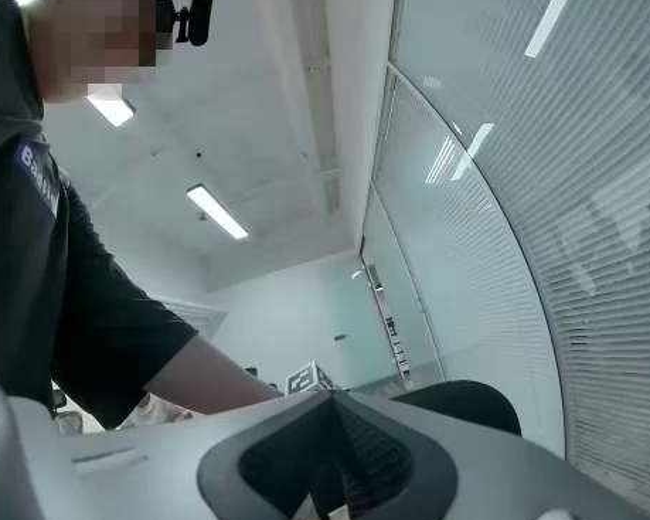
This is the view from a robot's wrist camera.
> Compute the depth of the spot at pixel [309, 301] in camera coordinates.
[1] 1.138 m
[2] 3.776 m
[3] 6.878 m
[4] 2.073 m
2
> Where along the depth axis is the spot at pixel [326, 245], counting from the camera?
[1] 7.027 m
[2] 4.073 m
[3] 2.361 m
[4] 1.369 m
2
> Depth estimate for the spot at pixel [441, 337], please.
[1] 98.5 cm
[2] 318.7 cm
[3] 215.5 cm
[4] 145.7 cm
4
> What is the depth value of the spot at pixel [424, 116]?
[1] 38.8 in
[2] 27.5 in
1
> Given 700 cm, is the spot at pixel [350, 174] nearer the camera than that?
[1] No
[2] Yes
2
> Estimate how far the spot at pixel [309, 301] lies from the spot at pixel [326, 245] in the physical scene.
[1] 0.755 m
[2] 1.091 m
2
